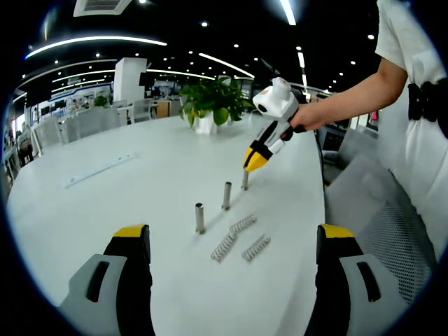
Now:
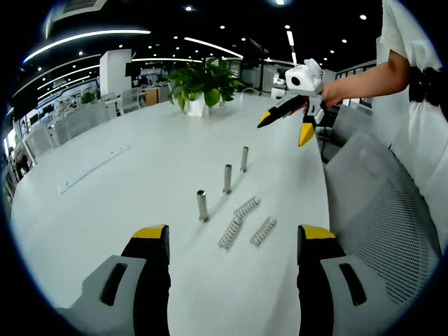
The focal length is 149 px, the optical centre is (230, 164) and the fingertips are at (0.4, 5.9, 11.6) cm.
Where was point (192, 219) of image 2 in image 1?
[189, 230]
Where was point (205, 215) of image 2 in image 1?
[202, 228]
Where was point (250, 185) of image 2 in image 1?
[249, 203]
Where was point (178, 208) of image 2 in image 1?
[177, 219]
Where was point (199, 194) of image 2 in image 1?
[197, 206]
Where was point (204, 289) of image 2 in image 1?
[193, 296]
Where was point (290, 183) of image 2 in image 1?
[288, 204]
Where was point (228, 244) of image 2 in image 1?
[221, 257]
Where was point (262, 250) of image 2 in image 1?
[253, 265]
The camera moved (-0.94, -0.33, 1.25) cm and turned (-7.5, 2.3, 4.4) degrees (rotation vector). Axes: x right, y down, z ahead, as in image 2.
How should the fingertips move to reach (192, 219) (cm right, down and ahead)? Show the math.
In image 1: (189, 230)
Lens distortion: small
With the camera's turn undone = (189, 230) rotated by (7.5, -2.3, -4.4) degrees = (189, 211)
Parallax in y = 211 - 219 = -8 px, too small to triangulate
Estimated depth ≈ 21.9 cm
Right of the camera ≈ -5.9 cm
Down from the camera ≈ 8.8 cm
From the fingertips = (right, down, depth) - fingertips = (-5.9, 8.8, 21.9) - (0.4, 5.9, 11.6) = (-6.3, 2.9, 10.3) cm
Between the fingers? no
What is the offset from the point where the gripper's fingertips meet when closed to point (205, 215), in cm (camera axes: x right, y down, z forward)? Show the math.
In image 1: (202, 228)
Lens distortion: small
With the camera's turn undone = (202, 228) rotated by (7.5, -2.3, -4.4) degrees = (201, 208)
Parallax in y = 208 - 215 = -7 px, too small to triangulate
Estimated depth ≈ 21.1 cm
Right of the camera ≈ -3.7 cm
Down from the camera ≈ 7.7 cm
From the fingertips = (right, down, depth) - fingertips = (-3.7, 7.7, 21.1) - (0.4, 5.9, 11.6) = (-4.1, 1.8, 9.5) cm
Between the fingers? no
